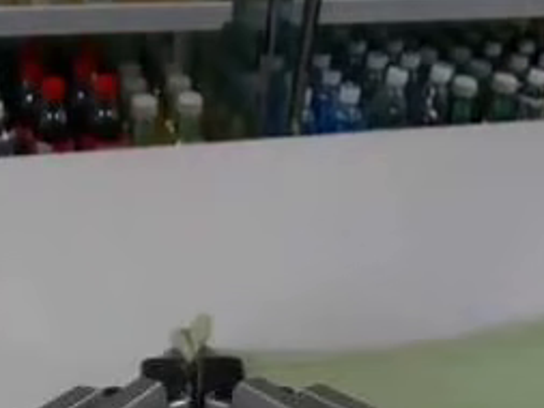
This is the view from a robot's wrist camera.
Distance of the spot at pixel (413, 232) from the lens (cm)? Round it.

42

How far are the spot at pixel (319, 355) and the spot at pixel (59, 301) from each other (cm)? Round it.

12

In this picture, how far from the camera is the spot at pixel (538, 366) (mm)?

329

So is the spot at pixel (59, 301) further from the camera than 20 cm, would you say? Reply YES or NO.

YES.

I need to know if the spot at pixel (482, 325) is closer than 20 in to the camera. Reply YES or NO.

YES.

